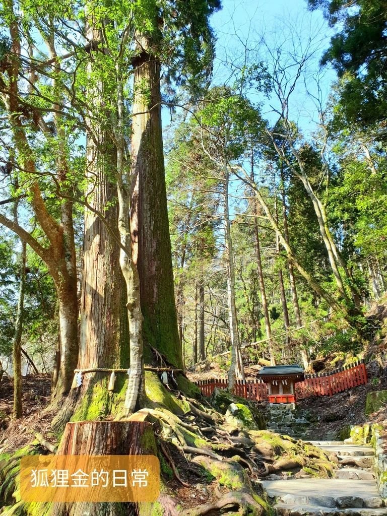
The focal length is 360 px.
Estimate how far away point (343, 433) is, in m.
7.695
